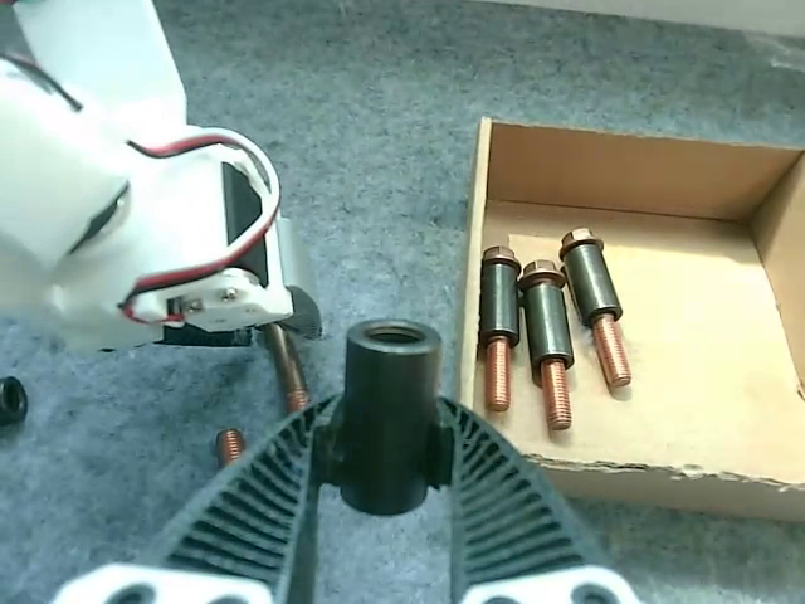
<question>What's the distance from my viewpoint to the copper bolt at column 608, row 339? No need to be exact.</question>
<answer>I'd say 24 cm.</answer>
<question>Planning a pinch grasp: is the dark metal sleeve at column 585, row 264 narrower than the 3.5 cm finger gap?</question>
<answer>yes</answer>
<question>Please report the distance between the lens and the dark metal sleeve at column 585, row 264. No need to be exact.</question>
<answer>Looks like 25 cm.</answer>
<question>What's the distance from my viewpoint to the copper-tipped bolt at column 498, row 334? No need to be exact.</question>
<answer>Close to 24 cm.</answer>
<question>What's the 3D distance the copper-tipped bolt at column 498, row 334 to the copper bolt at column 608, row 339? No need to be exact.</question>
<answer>About 5 cm.</answer>
